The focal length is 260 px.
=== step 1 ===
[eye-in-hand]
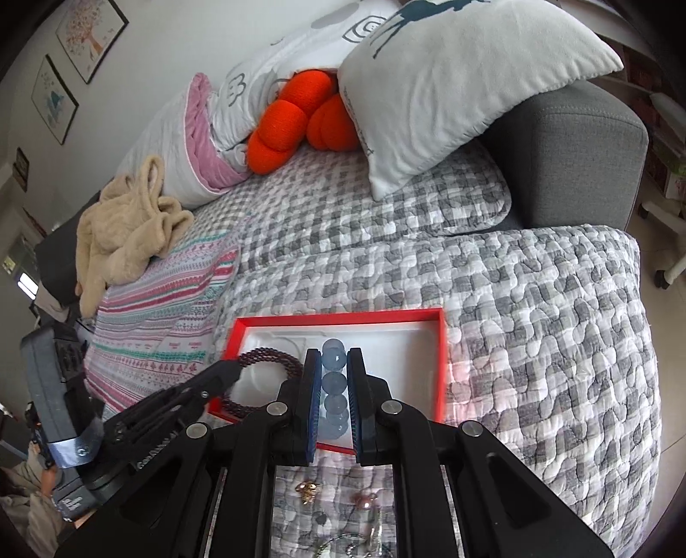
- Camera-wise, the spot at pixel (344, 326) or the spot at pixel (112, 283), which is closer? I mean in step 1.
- The spot at pixel (344, 326)
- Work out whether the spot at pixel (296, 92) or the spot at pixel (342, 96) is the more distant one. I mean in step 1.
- The spot at pixel (296, 92)
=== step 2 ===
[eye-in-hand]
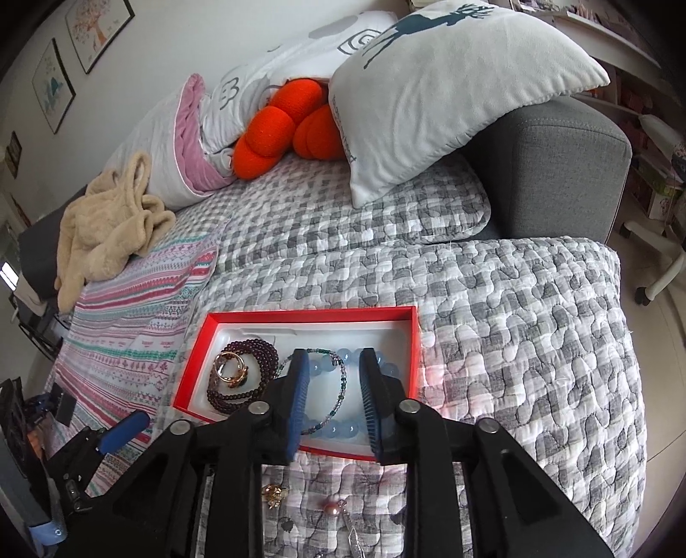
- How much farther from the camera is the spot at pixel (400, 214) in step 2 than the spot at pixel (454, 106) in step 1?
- 12.0 cm
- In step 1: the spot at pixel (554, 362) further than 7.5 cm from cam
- Yep
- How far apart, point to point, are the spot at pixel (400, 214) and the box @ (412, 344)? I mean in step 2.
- 23.3 cm
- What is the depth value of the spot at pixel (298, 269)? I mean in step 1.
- 33.5 cm
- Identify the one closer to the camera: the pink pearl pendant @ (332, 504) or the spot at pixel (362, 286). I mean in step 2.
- The pink pearl pendant @ (332, 504)
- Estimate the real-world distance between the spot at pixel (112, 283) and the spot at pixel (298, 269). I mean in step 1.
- 95.6 cm
